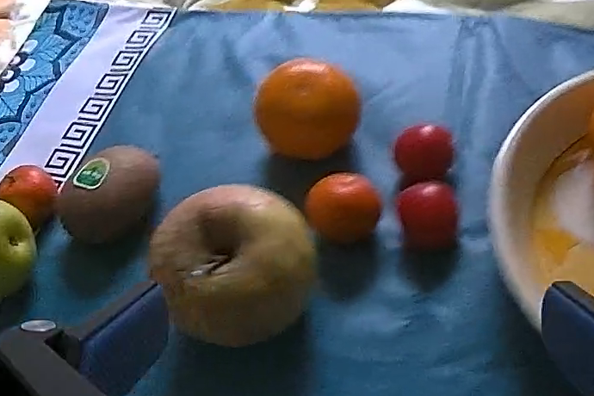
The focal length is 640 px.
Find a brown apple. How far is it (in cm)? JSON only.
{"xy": [234, 259], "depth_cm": 25.8}
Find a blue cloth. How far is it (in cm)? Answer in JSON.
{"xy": [411, 360], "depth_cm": 27.1}
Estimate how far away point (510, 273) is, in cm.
25.7
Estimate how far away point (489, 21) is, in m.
0.426
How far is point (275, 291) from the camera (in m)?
0.254
